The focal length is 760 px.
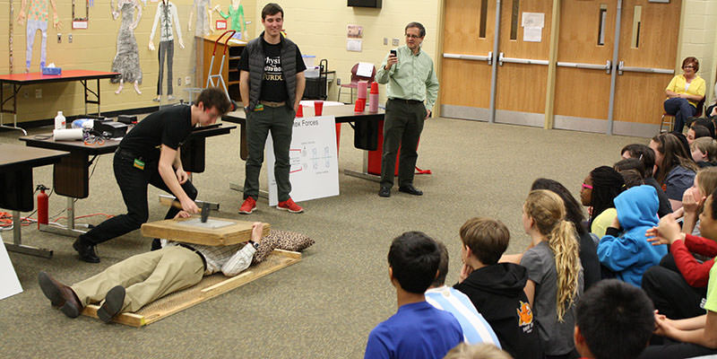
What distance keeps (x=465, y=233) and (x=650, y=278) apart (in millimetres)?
869

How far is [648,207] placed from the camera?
11.3ft

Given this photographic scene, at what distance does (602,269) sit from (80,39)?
27.3 feet

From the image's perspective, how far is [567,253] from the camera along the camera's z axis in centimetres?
297

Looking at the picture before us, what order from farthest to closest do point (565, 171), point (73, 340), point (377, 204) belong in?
1. point (565, 171)
2. point (377, 204)
3. point (73, 340)

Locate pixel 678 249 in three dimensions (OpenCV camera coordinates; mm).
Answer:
(1239, 273, 2941)

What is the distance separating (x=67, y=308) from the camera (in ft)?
12.7

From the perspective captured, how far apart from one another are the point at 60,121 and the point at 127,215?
1.32 meters

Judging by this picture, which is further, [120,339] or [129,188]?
[129,188]

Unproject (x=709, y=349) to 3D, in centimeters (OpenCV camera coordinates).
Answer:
(121, 59, 262)

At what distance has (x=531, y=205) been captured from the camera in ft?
10.0

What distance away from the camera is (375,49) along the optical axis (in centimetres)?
1205

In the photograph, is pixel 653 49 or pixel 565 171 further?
pixel 653 49

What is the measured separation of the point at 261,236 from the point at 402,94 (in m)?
2.60

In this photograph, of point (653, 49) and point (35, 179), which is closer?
point (35, 179)

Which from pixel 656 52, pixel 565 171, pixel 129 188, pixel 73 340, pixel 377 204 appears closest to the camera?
pixel 73 340

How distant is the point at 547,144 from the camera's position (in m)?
9.76

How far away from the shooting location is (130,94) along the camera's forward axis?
1079 cm

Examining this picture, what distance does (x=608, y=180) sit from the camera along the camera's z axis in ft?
13.0

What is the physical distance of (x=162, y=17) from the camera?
10.9 meters

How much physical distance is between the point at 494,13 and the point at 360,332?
27.2 feet

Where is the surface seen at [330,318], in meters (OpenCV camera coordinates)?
(-0.15, 0.74, 4.05)

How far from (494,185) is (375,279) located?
3044 millimetres
